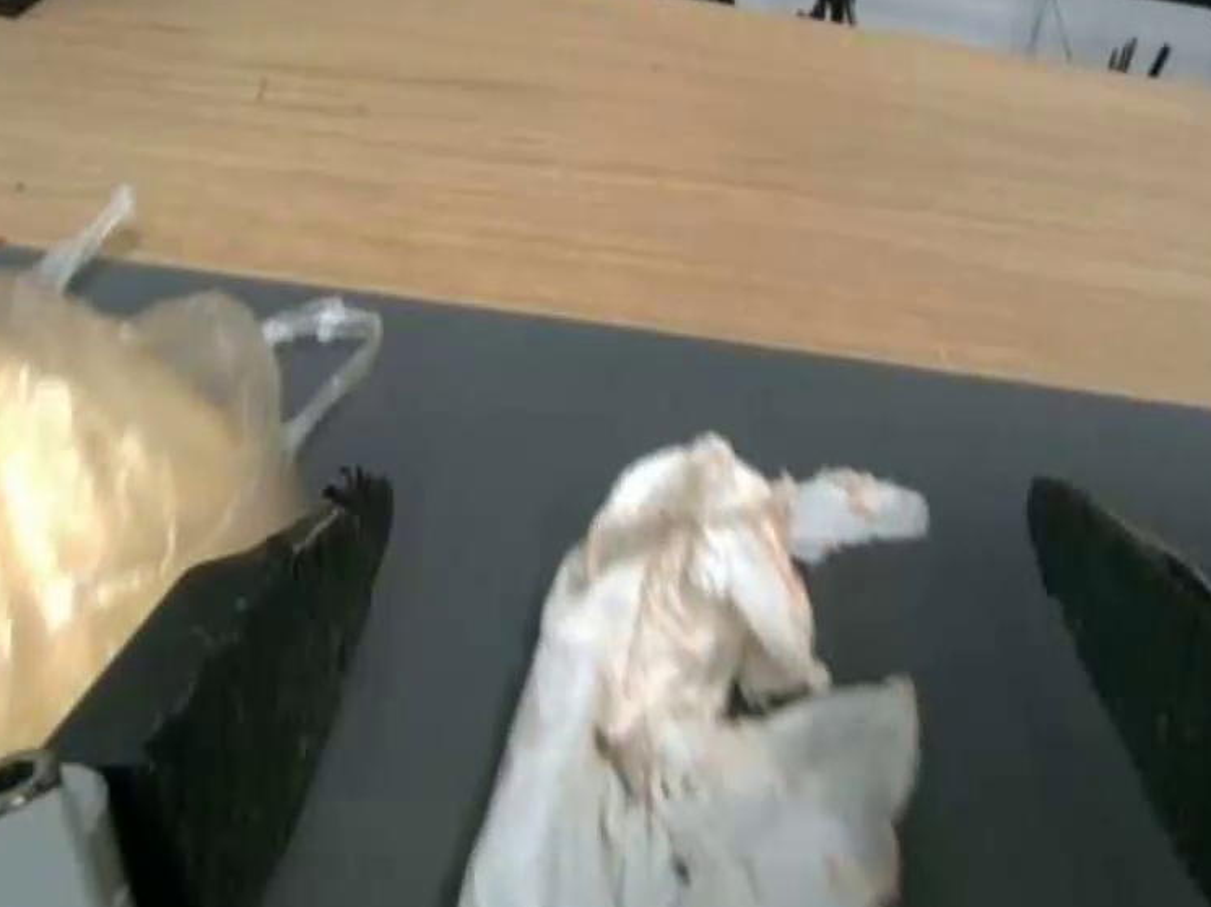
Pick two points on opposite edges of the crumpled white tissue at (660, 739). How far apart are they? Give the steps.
Actual size ≈ 7.4 cm
Edge pixels: (517, 711), (913, 790)
Size in the image = sqrt((913 - 517)^2 + (790 - 711)^2) = 404 px
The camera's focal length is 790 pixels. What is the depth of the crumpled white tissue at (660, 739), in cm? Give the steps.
Distance = focal length * actual size / size in the image = 790 * 7.4 / 404 = 14.5 cm
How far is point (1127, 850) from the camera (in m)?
0.156
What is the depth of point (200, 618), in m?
0.087
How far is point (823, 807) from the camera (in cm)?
14.1
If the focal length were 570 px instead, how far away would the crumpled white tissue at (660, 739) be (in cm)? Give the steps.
Distance = focal length * actual size / size in the image = 570 * 7.4 / 404 = 10.4 cm
